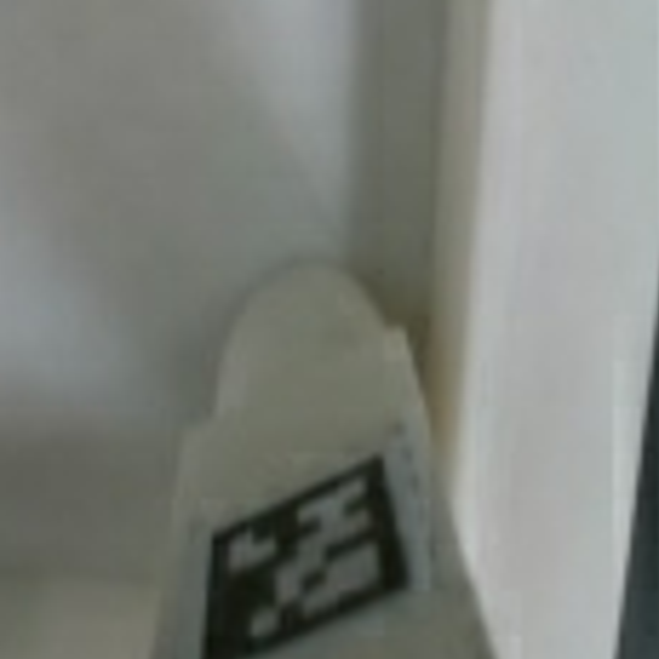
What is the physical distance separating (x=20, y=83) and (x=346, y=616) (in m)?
0.091

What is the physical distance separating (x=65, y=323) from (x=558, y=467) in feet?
0.267

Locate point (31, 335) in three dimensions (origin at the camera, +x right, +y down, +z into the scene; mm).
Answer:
(-51, 1, 153)

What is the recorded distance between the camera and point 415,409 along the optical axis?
10.4 cm

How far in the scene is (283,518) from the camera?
0.316ft

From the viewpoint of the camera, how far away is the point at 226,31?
14.7cm

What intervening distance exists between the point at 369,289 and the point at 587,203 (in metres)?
0.041

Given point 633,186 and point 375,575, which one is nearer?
point 375,575

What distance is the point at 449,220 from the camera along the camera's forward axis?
14.0cm

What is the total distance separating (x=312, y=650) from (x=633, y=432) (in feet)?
0.229

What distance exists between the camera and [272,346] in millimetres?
144

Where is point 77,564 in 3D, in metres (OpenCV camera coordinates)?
(-0.045, 0.024, 0.159)

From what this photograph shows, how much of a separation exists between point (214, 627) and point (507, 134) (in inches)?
2.39

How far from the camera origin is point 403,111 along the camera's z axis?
151mm

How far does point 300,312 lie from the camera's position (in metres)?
0.146

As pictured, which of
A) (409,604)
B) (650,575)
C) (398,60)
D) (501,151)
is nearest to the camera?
(409,604)

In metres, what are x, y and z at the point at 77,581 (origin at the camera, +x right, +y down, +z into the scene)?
(-0.045, 0.025, 0.159)

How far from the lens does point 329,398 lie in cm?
11.3

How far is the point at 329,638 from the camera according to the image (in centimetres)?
8.0

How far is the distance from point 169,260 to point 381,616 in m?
0.081

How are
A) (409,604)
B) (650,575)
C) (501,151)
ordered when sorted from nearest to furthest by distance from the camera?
1. (409,604)
2. (501,151)
3. (650,575)

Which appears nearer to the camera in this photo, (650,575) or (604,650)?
(604,650)

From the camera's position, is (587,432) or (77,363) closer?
(587,432)
